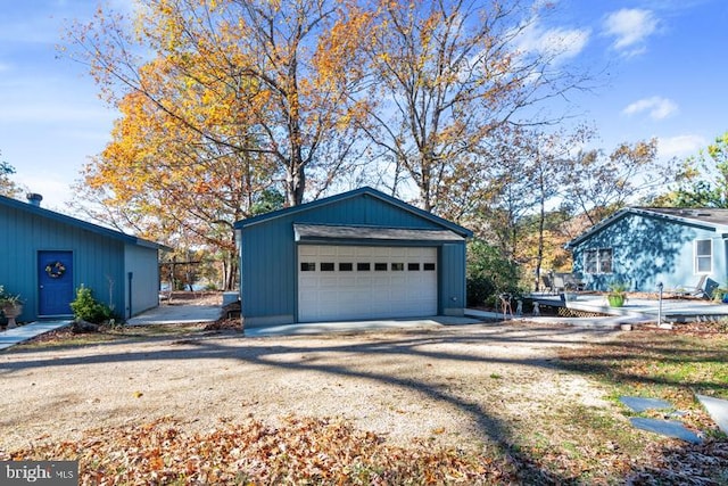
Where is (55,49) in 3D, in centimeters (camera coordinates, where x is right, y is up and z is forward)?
(-1037, 650, 1345)

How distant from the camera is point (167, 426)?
3729 mm

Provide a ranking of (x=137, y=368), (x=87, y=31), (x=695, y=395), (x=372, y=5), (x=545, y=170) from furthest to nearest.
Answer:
(x=545, y=170) → (x=372, y=5) → (x=87, y=31) → (x=137, y=368) → (x=695, y=395)

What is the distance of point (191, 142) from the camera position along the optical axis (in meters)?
15.2

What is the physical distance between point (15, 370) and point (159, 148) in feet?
37.3

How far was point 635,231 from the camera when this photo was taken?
18281mm

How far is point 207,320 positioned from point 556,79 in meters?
17.2

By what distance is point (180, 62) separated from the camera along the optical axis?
1368cm

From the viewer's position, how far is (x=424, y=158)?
18578 mm

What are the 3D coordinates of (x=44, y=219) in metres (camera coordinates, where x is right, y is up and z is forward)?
(-8.84, 0.66, 11.09)

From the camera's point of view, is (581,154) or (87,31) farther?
(581,154)

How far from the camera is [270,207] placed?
21.1 meters

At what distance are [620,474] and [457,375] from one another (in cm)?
267

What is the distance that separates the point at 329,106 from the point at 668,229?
596 inches

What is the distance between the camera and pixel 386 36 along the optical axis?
57.5 feet

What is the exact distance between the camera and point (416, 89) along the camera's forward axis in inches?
731

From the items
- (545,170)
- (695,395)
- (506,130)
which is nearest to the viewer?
(695,395)

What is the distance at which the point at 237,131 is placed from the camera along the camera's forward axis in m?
15.9

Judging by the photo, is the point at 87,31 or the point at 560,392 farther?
the point at 87,31

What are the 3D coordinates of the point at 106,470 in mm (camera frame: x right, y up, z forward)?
(-1889, -1668, 2936)

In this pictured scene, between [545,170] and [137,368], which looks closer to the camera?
[137,368]

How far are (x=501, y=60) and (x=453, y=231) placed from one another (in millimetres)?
9955

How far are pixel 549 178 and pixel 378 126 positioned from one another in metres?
11.6
